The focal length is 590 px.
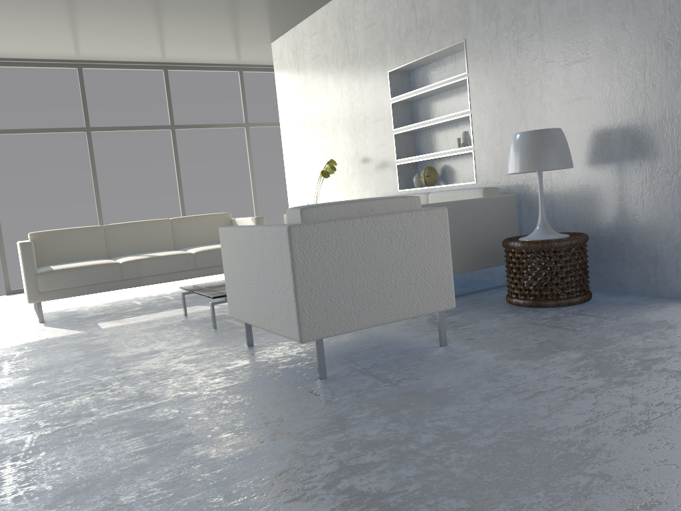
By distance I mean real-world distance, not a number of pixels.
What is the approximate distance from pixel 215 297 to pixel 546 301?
1.81 meters

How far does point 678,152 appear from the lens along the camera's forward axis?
2.89 m

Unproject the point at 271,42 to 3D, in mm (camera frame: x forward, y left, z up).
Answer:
(6671, 779, 2403)

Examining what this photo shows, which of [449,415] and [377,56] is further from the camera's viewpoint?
[377,56]

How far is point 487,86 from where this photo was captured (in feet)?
12.9

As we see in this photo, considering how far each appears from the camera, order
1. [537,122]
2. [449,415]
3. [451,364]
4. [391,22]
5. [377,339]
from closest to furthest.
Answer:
[449,415] → [451,364] → [377,339] → [537,122] → [391,22]

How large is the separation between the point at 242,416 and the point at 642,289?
2320 mm

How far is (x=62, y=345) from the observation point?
337 centimetres

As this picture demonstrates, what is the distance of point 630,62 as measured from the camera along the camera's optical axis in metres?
3.04

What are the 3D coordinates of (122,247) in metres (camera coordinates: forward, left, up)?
(5.07, 1.88, 0.07)

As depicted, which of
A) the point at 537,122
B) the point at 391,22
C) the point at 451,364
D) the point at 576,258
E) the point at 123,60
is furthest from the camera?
the point at 123,60

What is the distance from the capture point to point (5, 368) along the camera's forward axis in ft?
9.62

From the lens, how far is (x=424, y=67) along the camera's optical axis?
4.78 m

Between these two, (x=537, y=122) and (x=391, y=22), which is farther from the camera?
(x=391, y=22)

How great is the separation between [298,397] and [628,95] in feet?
7.71

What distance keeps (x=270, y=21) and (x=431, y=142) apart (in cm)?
229

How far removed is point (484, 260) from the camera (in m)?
3.66

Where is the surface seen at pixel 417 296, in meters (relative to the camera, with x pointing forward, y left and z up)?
(2.43, -0.32, -0.17)

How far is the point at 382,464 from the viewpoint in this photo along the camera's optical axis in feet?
4.84

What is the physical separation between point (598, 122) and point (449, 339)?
62.0 inches

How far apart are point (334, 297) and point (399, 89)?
123 inches

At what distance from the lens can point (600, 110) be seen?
3.23m

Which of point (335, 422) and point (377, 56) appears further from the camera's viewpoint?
point (377, 56)
